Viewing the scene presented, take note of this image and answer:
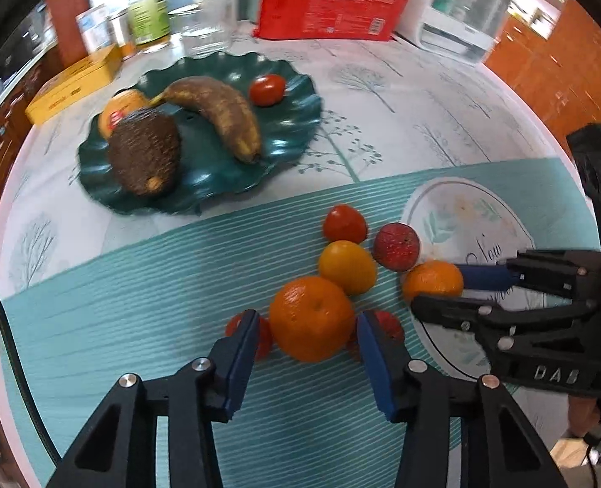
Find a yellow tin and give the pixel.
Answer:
(74, 83)

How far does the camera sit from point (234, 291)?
15.8 centimetres

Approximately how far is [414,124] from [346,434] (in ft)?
1.00

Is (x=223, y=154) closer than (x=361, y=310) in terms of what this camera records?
No

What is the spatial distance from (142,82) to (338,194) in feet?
0.89

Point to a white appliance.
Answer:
(456,24)

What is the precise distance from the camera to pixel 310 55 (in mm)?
303

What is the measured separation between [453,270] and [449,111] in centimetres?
27.8

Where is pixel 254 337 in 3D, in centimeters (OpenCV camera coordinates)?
(-2.0, 4.0, 10.4)

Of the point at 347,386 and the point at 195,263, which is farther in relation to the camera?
the point at 195,263

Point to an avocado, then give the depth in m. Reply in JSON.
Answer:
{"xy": [144, 158], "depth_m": 0.136}

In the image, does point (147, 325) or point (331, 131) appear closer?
point (147, 325)

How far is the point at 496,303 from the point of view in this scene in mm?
98

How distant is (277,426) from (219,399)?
85 millimetres

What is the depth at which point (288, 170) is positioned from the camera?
20.2 centimetres

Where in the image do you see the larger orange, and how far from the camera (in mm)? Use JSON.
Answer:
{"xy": [311, 317], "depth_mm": 119}

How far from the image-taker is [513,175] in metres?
0.25

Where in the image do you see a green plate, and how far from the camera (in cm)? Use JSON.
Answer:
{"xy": [294, 107], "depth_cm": 22.1}

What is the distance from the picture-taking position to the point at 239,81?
243 millimetres

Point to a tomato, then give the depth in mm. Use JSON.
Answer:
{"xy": [267, 89], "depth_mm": 209}

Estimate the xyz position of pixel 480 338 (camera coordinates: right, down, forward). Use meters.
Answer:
(0.084, 0.044, 0.092)

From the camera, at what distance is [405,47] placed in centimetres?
38.5

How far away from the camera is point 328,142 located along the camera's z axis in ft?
0.72
